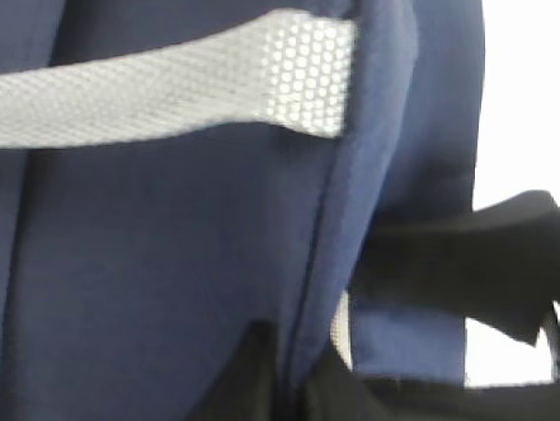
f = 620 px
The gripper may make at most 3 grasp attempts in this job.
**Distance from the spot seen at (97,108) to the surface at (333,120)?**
0.045 meters

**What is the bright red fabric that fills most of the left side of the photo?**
The fabric there is navy blue, not red, and it has a pale textured band across it.

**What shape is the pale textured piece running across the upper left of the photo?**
A long strip

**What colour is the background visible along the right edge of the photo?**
The background there is white.

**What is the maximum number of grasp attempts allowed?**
3 attempts

